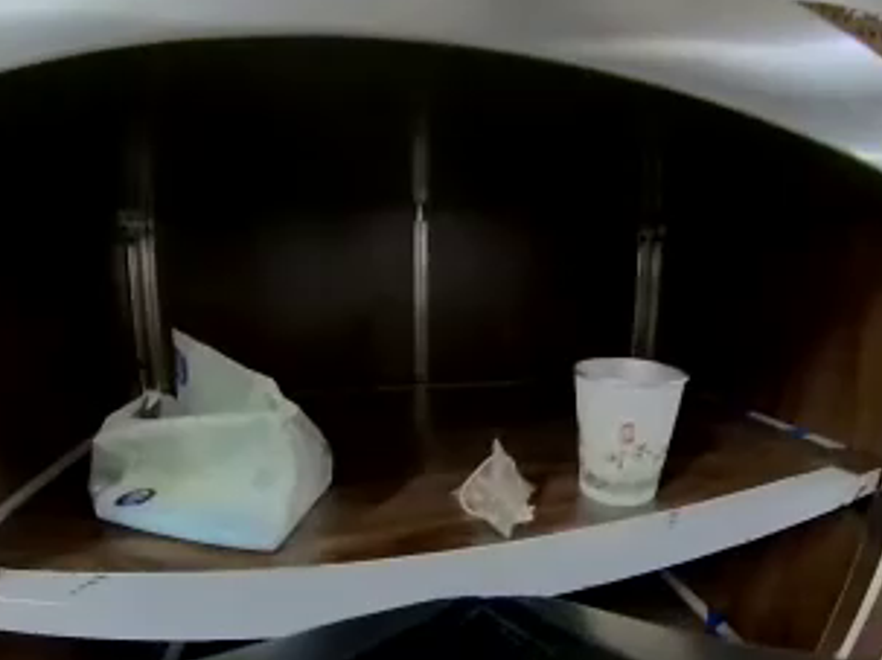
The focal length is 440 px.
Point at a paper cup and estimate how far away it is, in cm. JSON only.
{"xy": [633, 431], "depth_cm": 25.2}
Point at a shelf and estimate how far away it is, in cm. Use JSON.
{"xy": [438, 577], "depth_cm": 20.7}
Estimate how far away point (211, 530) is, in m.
0.204
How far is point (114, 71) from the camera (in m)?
0.128
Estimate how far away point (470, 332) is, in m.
0.538
